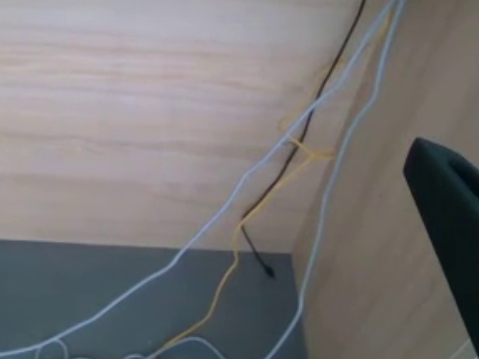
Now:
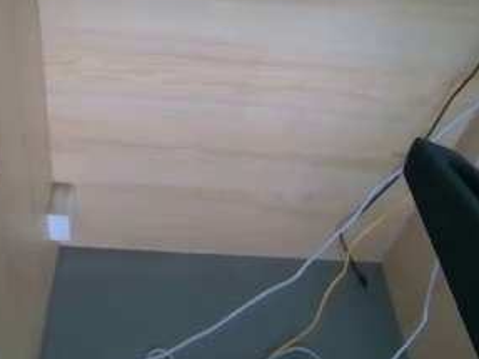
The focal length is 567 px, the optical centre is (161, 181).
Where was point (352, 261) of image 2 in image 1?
[256, 252]
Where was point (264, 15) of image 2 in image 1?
[119, 2]
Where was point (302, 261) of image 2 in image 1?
[211, 252]
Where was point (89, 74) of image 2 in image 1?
out of view
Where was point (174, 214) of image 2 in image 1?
[74, 204]
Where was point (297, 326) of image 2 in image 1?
[196, 316]
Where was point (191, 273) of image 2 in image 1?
[95, 263]
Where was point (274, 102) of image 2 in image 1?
[148, 90]
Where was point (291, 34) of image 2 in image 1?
[150, 21]
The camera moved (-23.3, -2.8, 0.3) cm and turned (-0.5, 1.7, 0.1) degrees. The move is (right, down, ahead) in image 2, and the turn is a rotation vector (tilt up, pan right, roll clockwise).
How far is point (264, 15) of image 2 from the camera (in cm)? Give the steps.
Same point in image 1: (119, 2)
Lens distortion: small
With the camera's turn undone = (119, 2) rotated by (0.5, -1.7, -0.1) degrees = (102, -4)
Shift in x = 102 - 264 = -162 px
Pixels from centre = 102 - 161 = -59 px
Depth = (focal length × move right - pixels from centre × move ahead) / shift = (567 × (-23.3) - (-59) × 0.3) / (-162) = (-13211.1 - (-17.7)) / (-162) = -13193.4 / (-162) = 81.4 cm
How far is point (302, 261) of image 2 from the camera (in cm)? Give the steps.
Same point in image 1: (211, 252)
Lens distortion: small
With the camera's turn undone = (211, 252) rotated by (0.5, -1.7, -0.1) degrees = (194, 247)
Shift in x = 194 - 302 = -108 px
Pixels from centre = 194 - 161 = 33 px
Depth = (focal length × move right - pixels from centre × move ahead) / shift = (567 × (-23.3) - 33 × 0.3) / (-108) = (-13211.1 - 9.9) / (-108) = -13221 / (-108) = 122.4 cm
